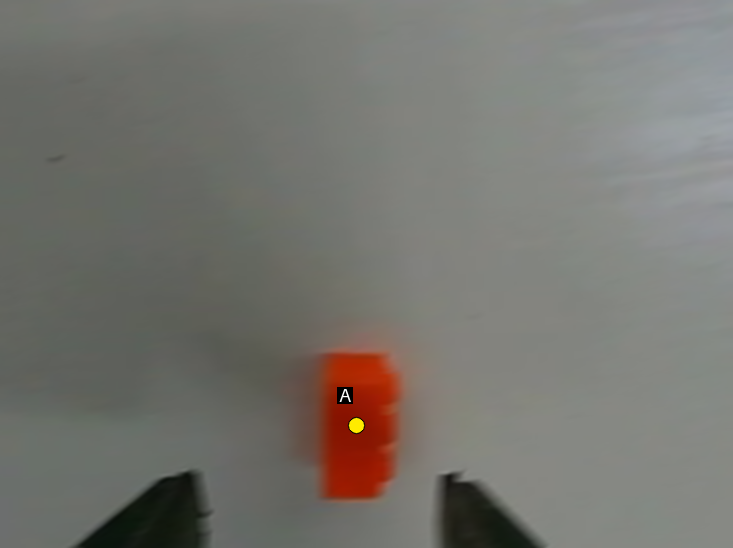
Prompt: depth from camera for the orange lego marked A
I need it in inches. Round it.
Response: About 6 inches

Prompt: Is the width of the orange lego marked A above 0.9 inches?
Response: Nope

